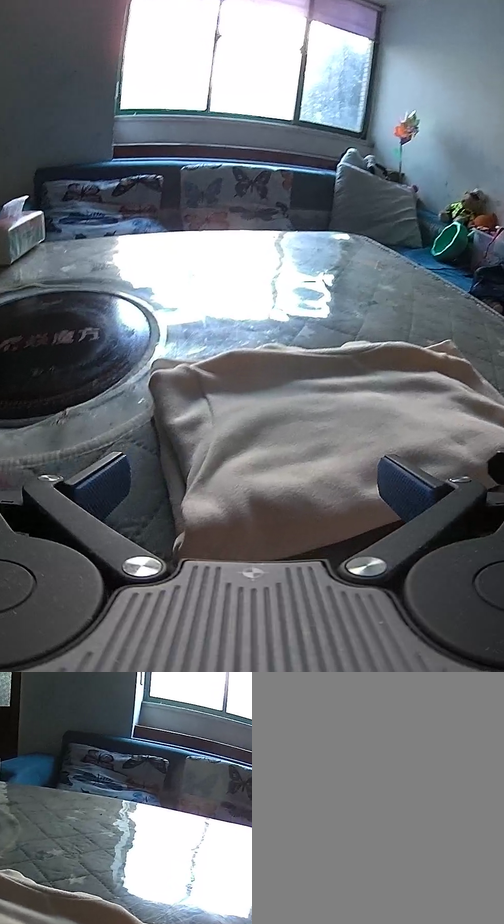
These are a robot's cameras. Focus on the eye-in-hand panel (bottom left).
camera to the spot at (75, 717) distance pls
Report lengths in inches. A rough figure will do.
86 in

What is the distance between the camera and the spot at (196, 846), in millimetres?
515 mm

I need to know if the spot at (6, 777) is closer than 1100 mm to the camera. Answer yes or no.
No

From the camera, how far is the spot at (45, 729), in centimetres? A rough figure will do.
221 cm

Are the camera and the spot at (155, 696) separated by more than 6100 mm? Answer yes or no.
No

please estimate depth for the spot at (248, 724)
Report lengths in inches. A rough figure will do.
103 in

